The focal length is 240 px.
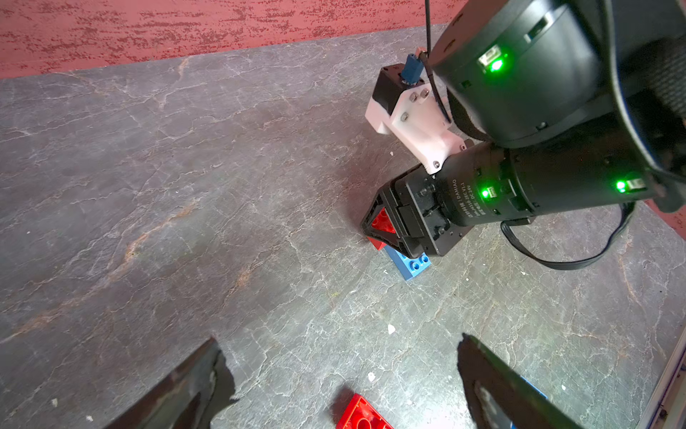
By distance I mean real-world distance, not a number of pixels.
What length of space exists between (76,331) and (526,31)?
356mm

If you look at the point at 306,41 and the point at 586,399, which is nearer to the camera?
the point at 586,399

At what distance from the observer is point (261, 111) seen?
1.182 feet

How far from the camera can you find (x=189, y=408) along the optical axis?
7.9 cm

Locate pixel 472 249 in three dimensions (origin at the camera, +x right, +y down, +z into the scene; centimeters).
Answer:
(18.5, 4.8, 33.6)

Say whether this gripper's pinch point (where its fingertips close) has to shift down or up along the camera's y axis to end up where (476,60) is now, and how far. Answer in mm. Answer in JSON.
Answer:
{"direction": "up", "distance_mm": 110}

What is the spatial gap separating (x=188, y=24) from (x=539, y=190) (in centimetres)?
47.9

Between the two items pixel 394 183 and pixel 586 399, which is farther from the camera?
pixel 586 399

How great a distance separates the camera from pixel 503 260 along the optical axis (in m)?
0.340

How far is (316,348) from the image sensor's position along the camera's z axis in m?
0.242

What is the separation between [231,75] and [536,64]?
40.5cm

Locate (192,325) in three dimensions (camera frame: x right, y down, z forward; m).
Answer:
(-0.139, 0.100, 0.227)

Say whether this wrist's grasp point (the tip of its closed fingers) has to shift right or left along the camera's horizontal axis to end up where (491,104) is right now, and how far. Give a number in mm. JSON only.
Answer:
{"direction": "right", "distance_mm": 69}

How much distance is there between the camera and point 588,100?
0.098 m

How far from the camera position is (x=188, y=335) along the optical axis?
0.732 ft

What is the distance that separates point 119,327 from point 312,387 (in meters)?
0.181

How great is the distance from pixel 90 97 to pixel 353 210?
364 mm

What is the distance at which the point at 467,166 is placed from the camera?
0.562 feet

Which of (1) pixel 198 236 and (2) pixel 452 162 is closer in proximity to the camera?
(2) pixel 452 162

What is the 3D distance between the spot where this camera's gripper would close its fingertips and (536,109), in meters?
0.125

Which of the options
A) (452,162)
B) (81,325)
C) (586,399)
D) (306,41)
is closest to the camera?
(452,162)

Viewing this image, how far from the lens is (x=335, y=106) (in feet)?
1.315

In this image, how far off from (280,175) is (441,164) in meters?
0.204

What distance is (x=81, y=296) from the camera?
21.8cm

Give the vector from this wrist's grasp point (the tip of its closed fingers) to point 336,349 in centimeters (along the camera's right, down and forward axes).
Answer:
(-0.5, 8.0, 14.9)

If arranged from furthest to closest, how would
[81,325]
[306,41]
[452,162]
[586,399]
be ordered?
[306,41] → [586,399] → [81,325] → [452,162]

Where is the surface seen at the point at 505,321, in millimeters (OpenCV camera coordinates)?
(205, 127, 300)
